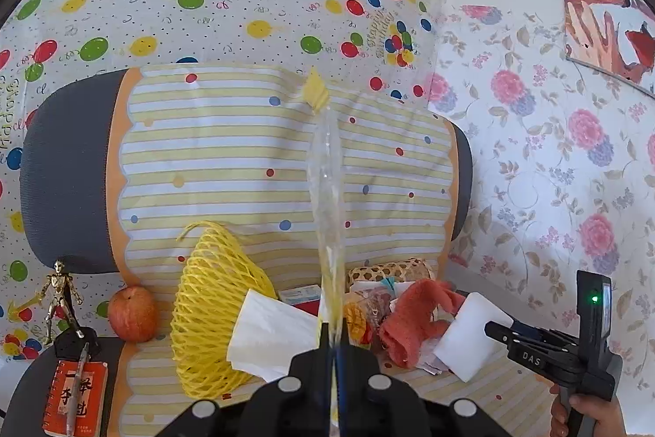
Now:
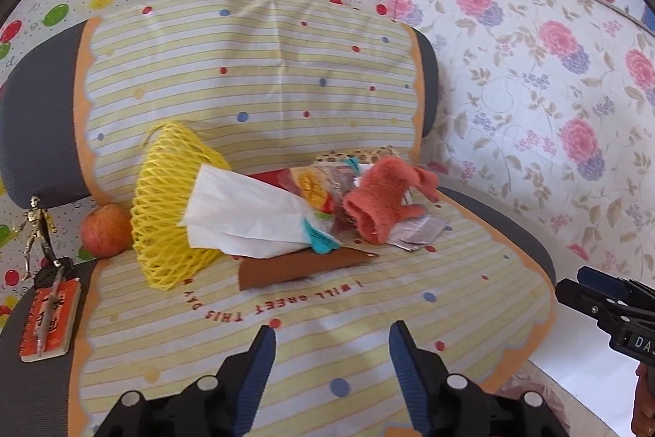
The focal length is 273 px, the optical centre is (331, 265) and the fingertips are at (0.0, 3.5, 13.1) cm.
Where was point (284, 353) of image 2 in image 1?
out of view
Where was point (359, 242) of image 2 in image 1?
[389, 366]
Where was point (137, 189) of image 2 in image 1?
[179, 302]
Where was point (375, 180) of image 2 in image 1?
[409, 303]
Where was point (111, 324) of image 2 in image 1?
[146, 424]
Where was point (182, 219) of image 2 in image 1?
[225, 345]
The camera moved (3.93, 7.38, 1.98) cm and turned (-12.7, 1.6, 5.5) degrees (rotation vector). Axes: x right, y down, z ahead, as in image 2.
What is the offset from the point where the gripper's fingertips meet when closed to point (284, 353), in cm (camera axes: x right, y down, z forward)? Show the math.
In image 1: out of view, so can't triangulate
Depth by eye ≈ 19.0 cm
Right of the camera ≈ -3.5 cm
Down from the camera ≈ 6.4 cm
Offset = (right, down, depth) - fingertips = (-3.5, 6.4, 19.0) - (0.0, 3.5, 13.1) = (-3.5, 2.9, 5.9) cm
Would the fingertips close on that exact spot? no
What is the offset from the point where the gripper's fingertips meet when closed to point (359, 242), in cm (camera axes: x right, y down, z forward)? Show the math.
In image 1: (389, 366)
Lens distortion: too large to triangulate
Depth by eye ≈ 32.6 cm
Right of the camera = (x - centre x) * depth / focal length = (359 - 331) * 32.6 / 273 = 3.3 cm
Down from the camera = (y - centre y) * depth / focal length = (242 - 265) * 32.6 / 273 = -2.7 cm
Offset = (right, down, depth) - fingertips = (3.3, -2.7, 32.6) - (0.0, 3.5, 13.1) = (3.3, -6.2, 19.5) cm
Would the fingertips close on that exact spot? no
